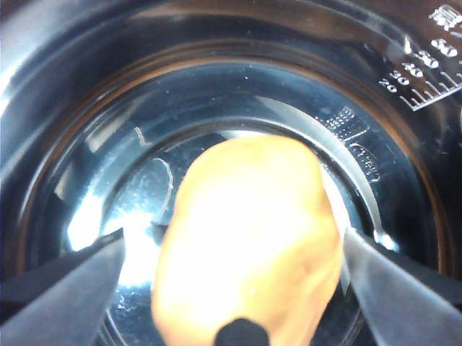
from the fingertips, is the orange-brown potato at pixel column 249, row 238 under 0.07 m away yes
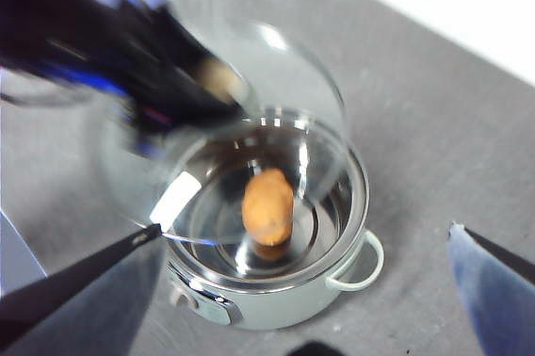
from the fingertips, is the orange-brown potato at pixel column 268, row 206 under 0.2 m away no
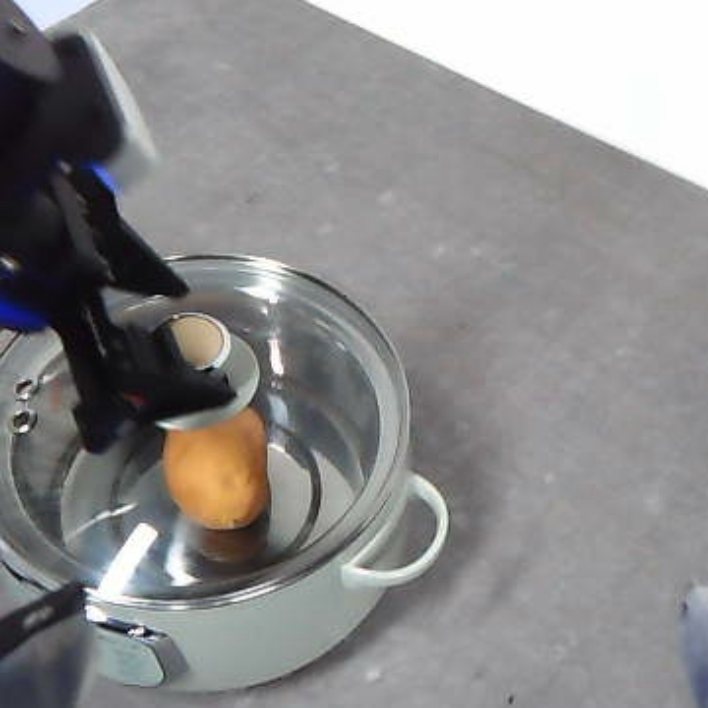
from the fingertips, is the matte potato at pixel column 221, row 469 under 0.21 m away no
